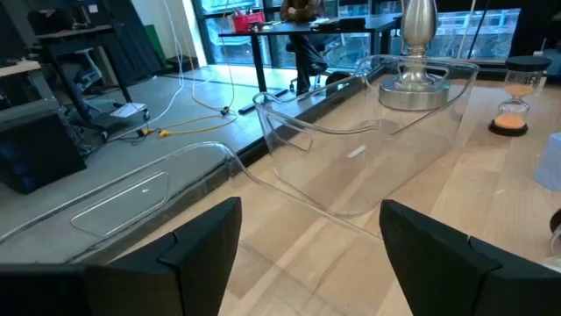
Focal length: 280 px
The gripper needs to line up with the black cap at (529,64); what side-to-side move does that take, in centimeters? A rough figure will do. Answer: About 30 cm right.
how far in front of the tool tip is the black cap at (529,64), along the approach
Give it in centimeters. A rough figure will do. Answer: 28 cm more.
